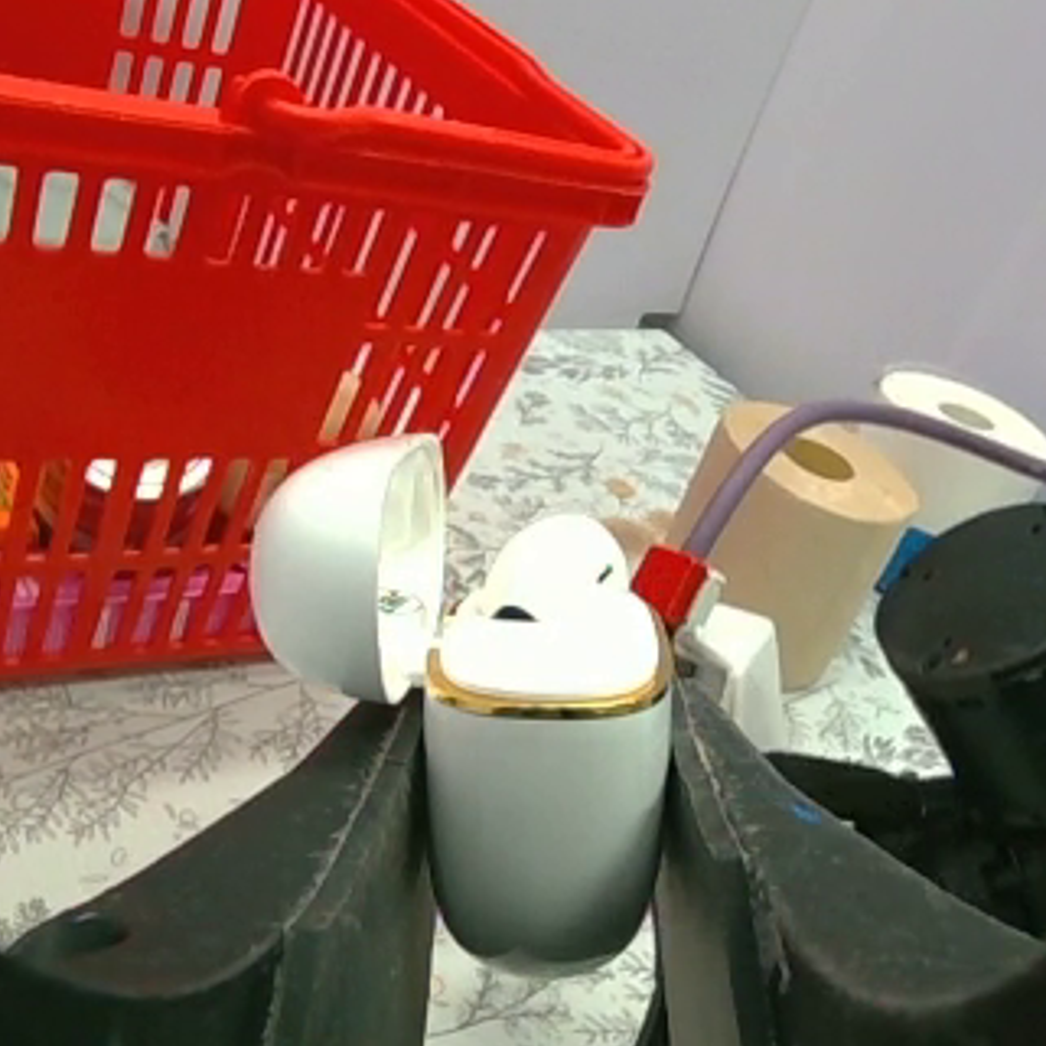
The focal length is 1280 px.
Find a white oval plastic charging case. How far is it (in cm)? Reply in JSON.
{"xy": [545, 718], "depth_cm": 10.7}
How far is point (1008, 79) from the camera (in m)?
0.827
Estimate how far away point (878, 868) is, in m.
0.090
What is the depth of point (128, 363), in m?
0.390
